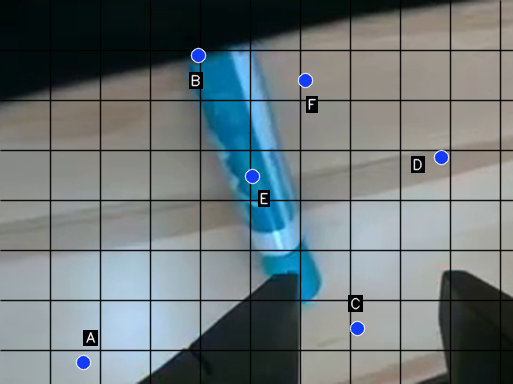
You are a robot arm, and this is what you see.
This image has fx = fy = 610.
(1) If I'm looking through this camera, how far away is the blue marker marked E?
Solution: roughly 169mm
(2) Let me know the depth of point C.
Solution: roughly 251mm
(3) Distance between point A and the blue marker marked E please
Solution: roughly 94mm
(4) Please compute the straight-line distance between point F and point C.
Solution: roughly 122mm
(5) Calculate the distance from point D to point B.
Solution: roughly 99mm
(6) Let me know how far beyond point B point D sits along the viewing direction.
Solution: roughly 55mm
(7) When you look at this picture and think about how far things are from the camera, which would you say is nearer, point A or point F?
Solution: point F
